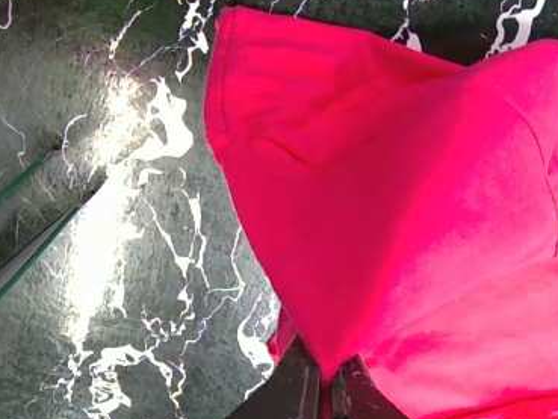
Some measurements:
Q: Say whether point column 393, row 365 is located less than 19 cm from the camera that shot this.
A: no
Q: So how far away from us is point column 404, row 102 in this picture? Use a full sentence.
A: The estimated depth of point column 404, row 102 from the camera is 28.2 cm.
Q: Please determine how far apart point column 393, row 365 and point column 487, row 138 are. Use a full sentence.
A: Point column 393, row 365 and point column 487, row 138 sit about 14.7 cm from each other.
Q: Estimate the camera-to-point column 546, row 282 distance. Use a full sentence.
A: Point column 546, row 282 is at a depth of 32.9 cm.
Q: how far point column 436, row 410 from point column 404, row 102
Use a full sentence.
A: The real-world distance between point column 436, row 410 and point column 404, row 102 is approximately 19.3 cm.
